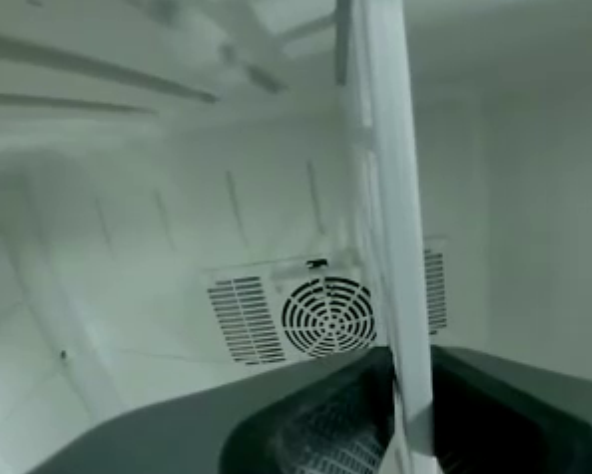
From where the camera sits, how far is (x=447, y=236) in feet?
0.688

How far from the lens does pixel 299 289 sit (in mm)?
221

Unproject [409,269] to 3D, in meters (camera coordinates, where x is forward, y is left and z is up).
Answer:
(0.072, -0.028, -0.009)

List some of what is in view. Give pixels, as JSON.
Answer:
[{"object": "shelf", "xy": [375, 142]}]

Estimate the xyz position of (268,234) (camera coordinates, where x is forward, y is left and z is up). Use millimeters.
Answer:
(215, 19, 2)

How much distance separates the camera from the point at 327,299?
0.717 feet

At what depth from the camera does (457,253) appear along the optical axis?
211 mm

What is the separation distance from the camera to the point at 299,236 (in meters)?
0.210

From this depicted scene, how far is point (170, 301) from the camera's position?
26.0 centimetres

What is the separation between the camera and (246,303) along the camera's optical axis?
23.5 cm

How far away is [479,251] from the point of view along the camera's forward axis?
0.205 meters
